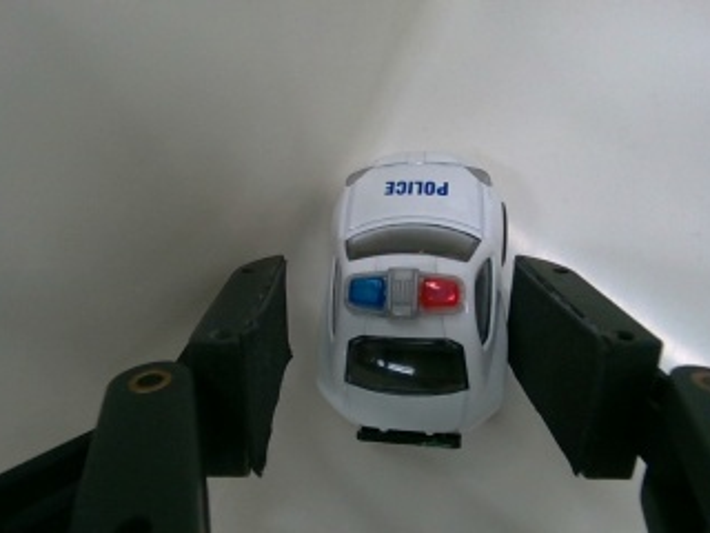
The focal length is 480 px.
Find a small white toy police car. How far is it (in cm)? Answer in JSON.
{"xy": [413, 336], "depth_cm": 8.5}
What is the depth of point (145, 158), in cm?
7.4
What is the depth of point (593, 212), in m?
0.120
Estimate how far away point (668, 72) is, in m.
0.120
